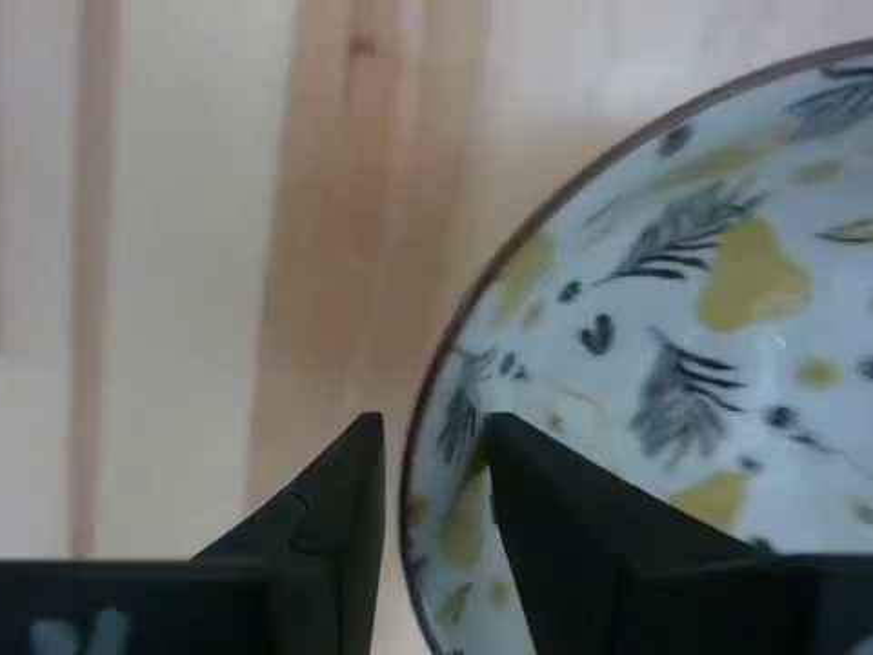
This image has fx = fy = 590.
Gripper-to-patterned bowl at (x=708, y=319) alignment offset, please.
Answer:
right: 6 cm / up: 1 cm
How far in front of the tool tip does the patterned bowl sit along the gripper's axis, ignoring sideways offset?
Answer:
2 cm
